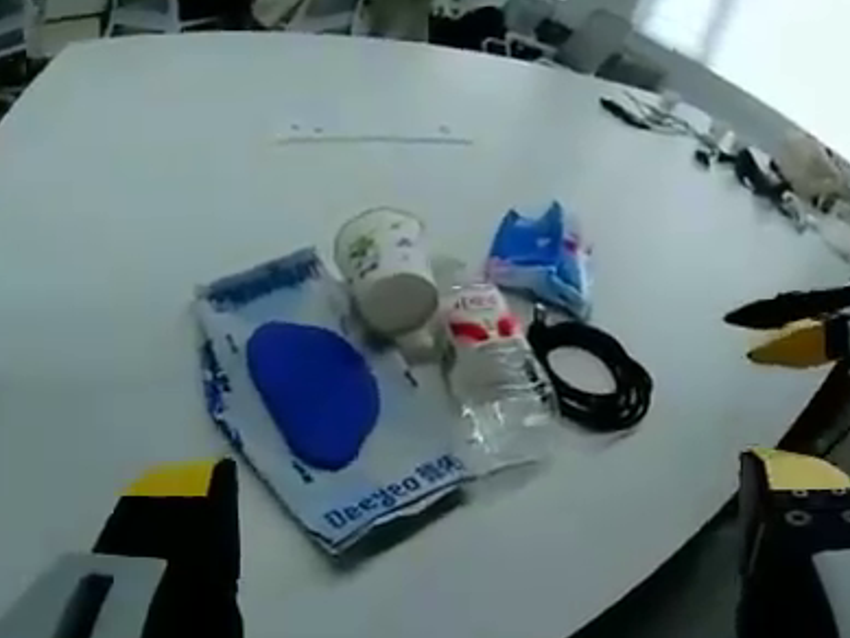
<question>The gripper is over the tipped paper cup and must go to the blue packet at pixel (540, 252). Which way across the image should it move, right or left?</question>
<answer>Right</answer>
<question>With y measured upward from the image's bottom edge, is the y of the thin strip greater than the y of the blue packet at pixel (540, 252)?</question>
<answer>Yes</answer>
<question>Under the convention that brightness falls off with distance from the lens in a depth image, which object shows up more dimly, the thin strip or the tipped paper cup?</question>
<answer>The thin strip</answer>
<question>Does the tipped paper cup sit sideways between the blue packet at pixel (540, 252) and the image's right edge?</question>
<answer>No</answer>
